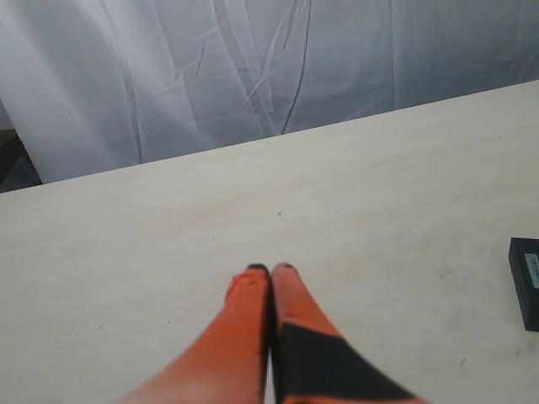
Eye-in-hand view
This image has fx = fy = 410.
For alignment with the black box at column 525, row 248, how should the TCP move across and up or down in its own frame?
right 21.2 centimetres and down 10.2 centimetres

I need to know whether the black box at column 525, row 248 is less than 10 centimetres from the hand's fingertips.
no

